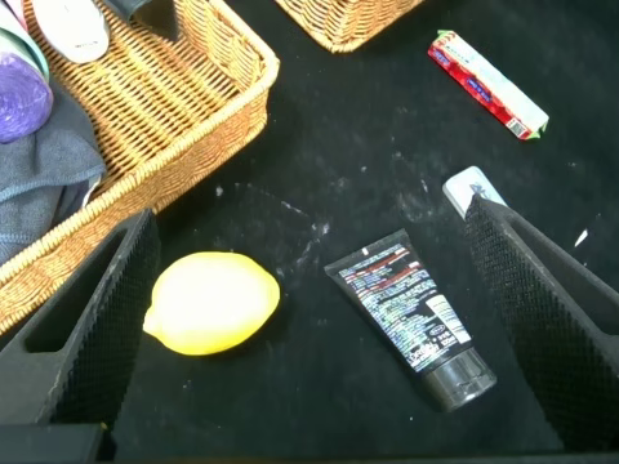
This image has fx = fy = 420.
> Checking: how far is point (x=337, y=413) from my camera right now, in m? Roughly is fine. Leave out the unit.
0.30
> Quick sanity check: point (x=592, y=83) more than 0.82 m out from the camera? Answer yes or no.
No
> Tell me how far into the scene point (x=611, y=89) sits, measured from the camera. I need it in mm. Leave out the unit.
460
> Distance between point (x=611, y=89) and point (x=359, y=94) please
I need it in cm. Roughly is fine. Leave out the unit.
28
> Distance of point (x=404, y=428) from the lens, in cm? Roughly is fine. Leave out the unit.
30
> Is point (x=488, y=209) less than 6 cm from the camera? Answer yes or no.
No
